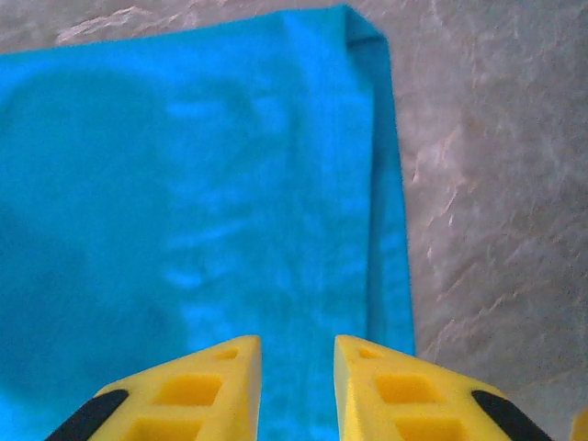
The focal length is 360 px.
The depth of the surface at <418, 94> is 12.7 centimetres.
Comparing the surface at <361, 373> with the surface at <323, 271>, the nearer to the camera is the surface at <361, 373>.
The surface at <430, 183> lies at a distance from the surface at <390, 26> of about 5.7 centimetres.
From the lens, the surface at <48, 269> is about 14.2 centimetres away.
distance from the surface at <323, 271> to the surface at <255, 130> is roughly 5.8 centimetres
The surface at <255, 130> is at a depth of 13.2 centimetres.
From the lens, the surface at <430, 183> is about 13.0 centimetres away.
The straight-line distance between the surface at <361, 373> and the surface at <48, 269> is 13.4 centimetres.
